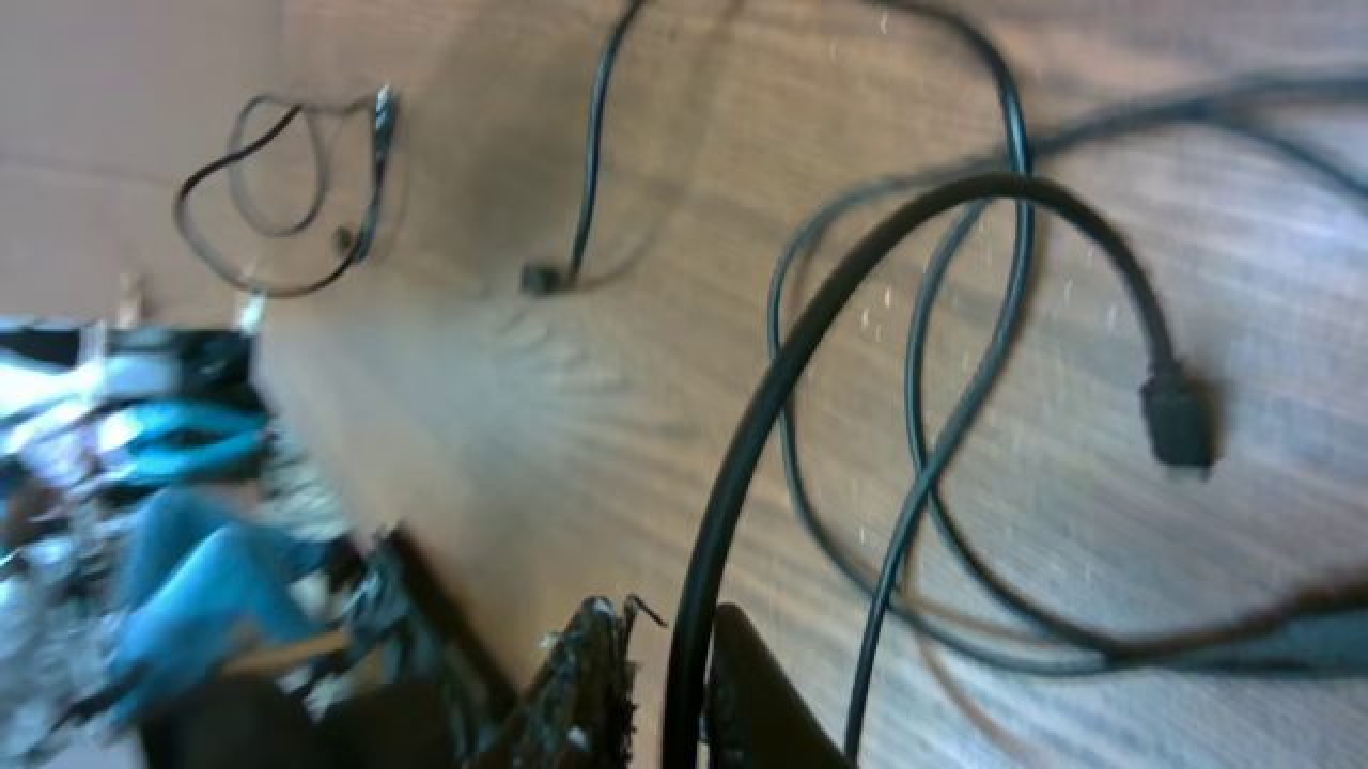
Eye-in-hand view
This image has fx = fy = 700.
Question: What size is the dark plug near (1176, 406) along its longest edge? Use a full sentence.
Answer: The estimate for the length of the dark plug near (1176, 406) is 2.4 centimetres.

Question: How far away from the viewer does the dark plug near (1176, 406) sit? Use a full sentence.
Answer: The z-distance from the camera to the dark plug near (1176, 406) is 16.7 centimetres.

